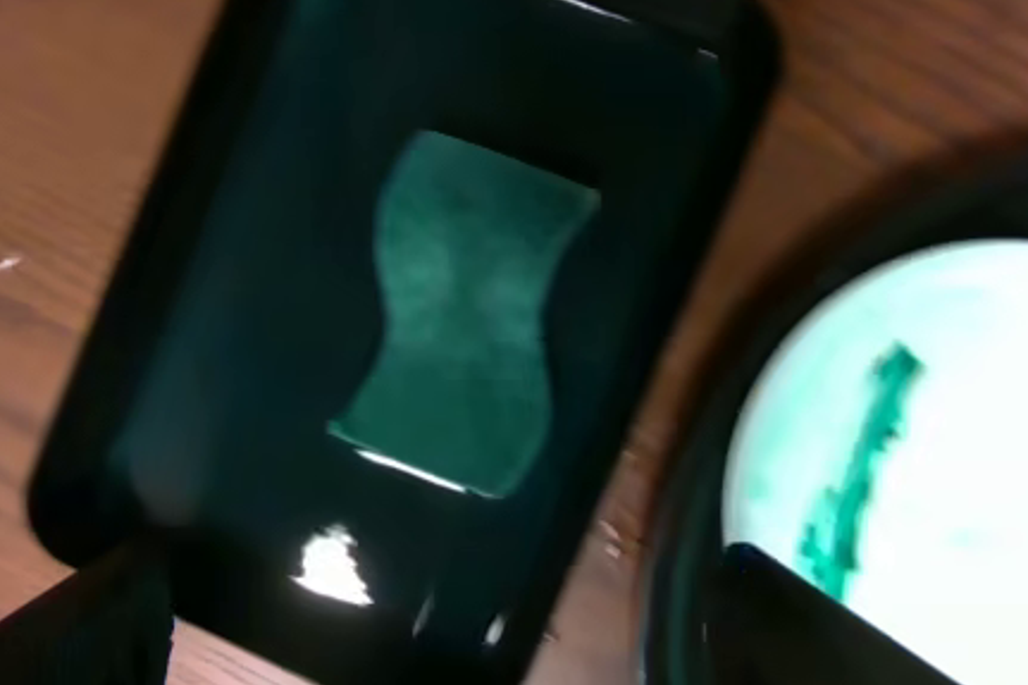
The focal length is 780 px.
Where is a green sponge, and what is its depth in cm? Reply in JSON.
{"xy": [471, 318], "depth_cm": 27.6}
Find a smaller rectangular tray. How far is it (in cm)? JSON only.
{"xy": [220, 258], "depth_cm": 30.7}
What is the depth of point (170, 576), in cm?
29.1
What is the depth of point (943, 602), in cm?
27.8
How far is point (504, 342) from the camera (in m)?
0.276
